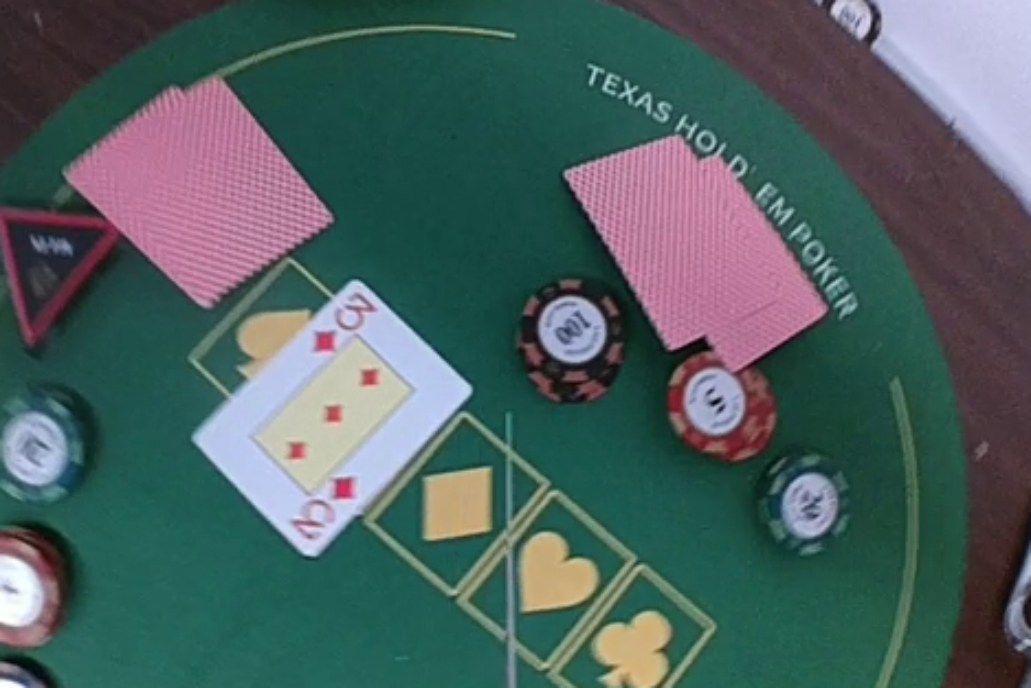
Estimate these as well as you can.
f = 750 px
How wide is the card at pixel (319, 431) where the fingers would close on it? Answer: 87 millimetres
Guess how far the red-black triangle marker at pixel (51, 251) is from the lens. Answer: 254 millimetres
